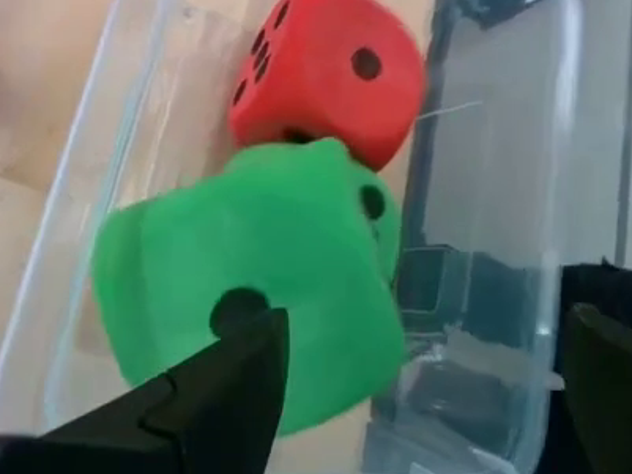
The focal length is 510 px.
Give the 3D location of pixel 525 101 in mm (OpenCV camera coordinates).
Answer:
(111, -71, 258)

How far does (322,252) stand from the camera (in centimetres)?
14.8

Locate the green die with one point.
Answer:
(246, 304)

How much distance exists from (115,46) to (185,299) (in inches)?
7.42

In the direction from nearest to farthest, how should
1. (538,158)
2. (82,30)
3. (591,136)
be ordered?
(538,158), (82,30), (591,136)

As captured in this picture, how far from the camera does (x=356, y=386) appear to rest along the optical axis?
6.01 inches

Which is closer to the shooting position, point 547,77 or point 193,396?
point 193,396

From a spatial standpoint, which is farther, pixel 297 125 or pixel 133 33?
pixel 133 33

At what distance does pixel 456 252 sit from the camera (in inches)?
11.37

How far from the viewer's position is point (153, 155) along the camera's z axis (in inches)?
11.13

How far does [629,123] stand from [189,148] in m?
2.238

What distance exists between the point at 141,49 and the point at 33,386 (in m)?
0.176

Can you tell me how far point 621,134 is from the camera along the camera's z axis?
77.34 inches

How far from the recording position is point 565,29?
0.245m

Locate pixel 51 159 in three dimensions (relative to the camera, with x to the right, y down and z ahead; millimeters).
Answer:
(-125, -37, 260)

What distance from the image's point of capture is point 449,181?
30.7 centimetres

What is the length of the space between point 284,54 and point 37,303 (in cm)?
16.4

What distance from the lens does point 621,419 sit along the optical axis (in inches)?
2.98
